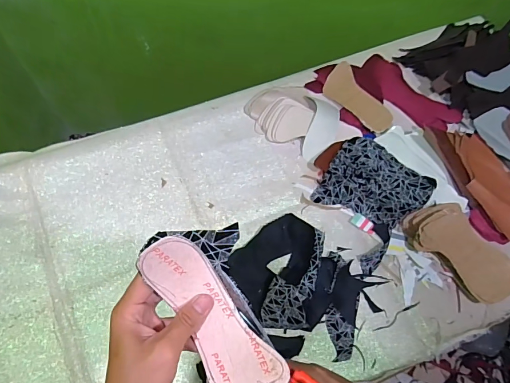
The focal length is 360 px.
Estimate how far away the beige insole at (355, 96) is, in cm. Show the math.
Endpoints: (330, 72), (381, 133)
Real size ≈ 16.1 cm
Apparent size = √((381 - 330)² + (133 - 72)²) = 80 px
Depth = focal length × real size / apparent size = 360 × 16.1 / 80 = 72.5 cm
